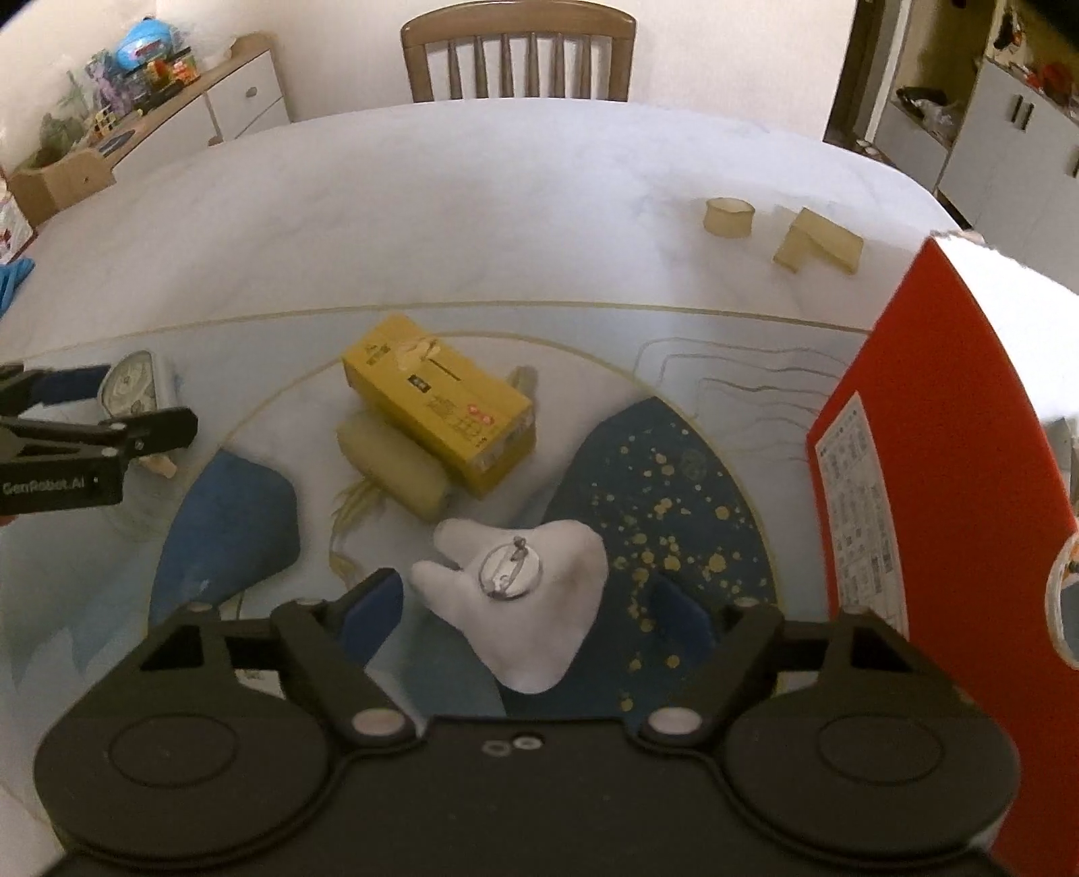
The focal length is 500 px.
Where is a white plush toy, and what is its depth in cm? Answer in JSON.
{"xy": [527, 594], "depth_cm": 14.1}
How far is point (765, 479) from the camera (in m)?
0.187
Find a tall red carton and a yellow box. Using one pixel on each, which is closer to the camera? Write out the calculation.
Tall red carton: at (945, 404), depth ≈ 10.2 cm
Yellow box: at (439, 404), depth ≈ 16.9 cm
Comparison: 10.2 < 16.9
Answer: tall red carton
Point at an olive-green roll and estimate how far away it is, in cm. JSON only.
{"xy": [398, 465], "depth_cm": 17.1}
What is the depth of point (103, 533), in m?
0.179
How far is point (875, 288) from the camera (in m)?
0.250
